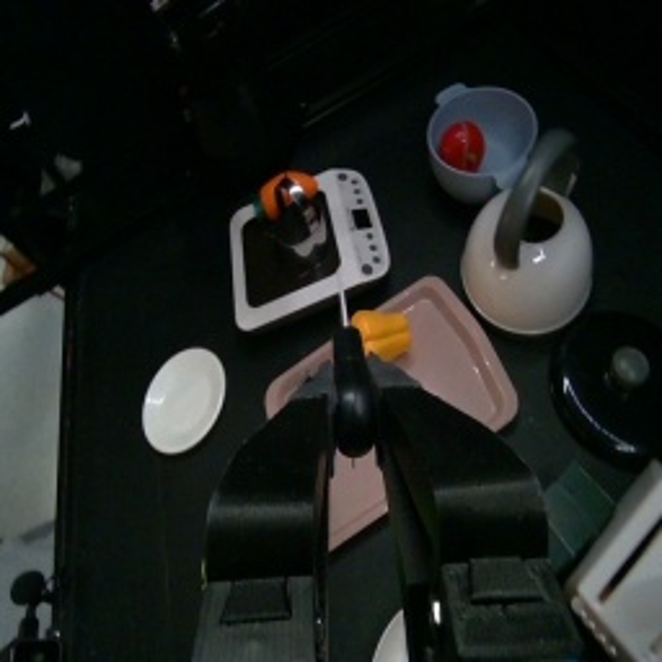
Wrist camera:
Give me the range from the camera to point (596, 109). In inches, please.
Somewhere near 19.9 inches.
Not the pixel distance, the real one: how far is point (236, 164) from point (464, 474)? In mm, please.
Close to 564 millimeters.
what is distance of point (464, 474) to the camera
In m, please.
Roughly 0.078 meters from the viewpoint.
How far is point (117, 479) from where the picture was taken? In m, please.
Maybe 0.433 meters.
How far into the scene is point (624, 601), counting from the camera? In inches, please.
About 10.3 inches from the camera.
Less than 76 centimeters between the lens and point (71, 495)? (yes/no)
Yes.
